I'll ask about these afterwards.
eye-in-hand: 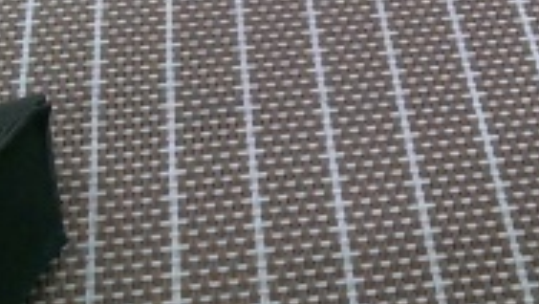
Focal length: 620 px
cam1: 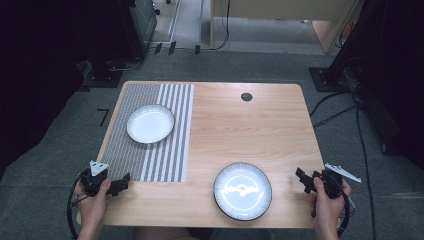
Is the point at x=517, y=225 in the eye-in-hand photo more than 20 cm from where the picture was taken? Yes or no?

no

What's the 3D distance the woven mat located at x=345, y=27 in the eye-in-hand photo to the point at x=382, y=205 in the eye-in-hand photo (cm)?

approximately 3.3 cm

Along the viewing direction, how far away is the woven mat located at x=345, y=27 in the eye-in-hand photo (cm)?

approximately 11.1 cm

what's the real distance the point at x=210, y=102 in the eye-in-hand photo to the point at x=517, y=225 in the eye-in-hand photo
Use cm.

approximately 5.4 cm

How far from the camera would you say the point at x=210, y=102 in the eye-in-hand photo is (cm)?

approximately 10.7 cm

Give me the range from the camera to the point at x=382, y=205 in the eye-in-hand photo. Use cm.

approximately 9.9 cm

